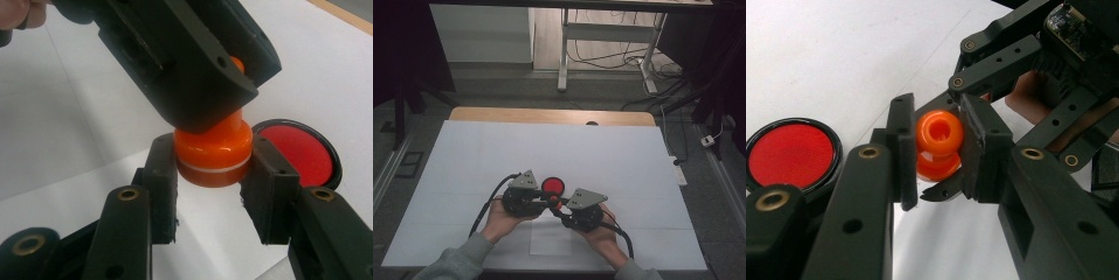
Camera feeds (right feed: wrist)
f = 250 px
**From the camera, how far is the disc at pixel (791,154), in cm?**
about 17.2 cm

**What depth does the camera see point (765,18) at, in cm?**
about 26.8 cm

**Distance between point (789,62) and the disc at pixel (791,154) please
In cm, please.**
about 11.7 cm

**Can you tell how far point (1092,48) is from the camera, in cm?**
about 11.6 cm

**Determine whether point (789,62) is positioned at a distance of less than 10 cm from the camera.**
no

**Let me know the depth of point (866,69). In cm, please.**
about 25.8 cm

